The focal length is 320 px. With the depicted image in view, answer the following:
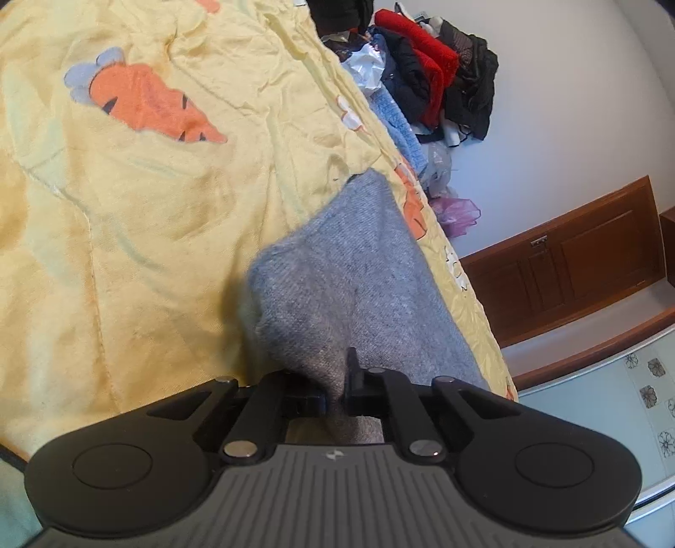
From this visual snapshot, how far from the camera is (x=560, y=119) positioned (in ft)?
5.183

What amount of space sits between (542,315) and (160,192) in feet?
9.005

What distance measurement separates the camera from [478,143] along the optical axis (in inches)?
74.94

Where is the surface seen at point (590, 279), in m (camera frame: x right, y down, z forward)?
(2.050, 0.002, 1.898)

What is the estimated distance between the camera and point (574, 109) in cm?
149.8

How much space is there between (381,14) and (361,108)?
1441mm

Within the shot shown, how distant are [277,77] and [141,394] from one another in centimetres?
26.4

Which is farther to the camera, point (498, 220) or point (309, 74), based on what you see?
point (498, 220)

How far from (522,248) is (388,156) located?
206.6 cm

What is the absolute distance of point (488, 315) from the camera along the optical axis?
2.346 meters

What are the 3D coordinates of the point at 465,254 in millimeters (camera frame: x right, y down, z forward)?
(1014, -189, 2272)

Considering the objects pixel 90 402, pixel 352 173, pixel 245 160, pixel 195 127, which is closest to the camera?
pixel 90 402

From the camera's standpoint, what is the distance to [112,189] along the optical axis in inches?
3.67

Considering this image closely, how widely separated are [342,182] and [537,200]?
2262mm

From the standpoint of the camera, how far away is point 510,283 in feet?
7.130

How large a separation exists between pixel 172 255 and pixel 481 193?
232.0cm

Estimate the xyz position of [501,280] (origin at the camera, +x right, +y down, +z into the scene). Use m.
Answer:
(1.295, 0.005, 2.190)

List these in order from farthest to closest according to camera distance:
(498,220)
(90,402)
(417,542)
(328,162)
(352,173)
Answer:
(498,220), (352,173), (328,162), (90,402), (417,542)

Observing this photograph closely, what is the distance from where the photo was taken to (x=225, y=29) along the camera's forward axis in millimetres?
196

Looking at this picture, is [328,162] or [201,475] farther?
[328,162]

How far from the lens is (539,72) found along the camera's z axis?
4.901 ft

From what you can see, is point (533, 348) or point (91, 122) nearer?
point (91, 122)

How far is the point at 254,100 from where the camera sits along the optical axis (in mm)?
197
